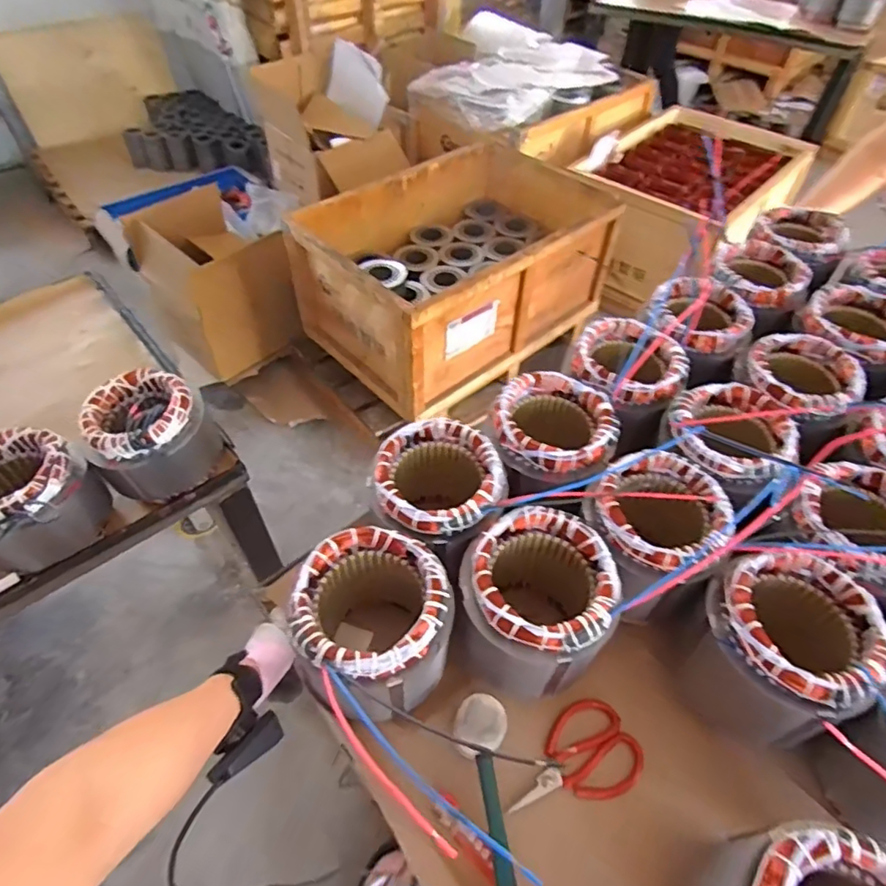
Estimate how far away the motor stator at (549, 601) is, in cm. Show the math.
Endpoints: (539, 505), (539, 698)
Real size ≈ 19.8 cm
Size in pixels = 698 - 505 = 193 px
Focal length ≈ 550 px
Distance = focal length * real size / size in pixels = 550 * 19.8 / 193 = 56.4 cm
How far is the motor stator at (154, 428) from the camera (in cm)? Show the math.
Endpoints: (113, 377), (186, 493)
Real size ≈ 17.7 cm
Size in pixels = sqrt((186 - 113)^2 + (493 - 377)^2) = 137 px
Distance = focal length * real size / size in pixels = 550 * 17.7 / 137 = 71.1 cm
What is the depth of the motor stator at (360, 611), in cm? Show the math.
Endpoints: (376, 526), (376, 723)
Real size ≈ 19.7 cm
Size in pixels = 723 - 526 = 197 px
Distance = focal length * real size / size in pixels = 550 * 19.7 / 197 = 55.0 cm
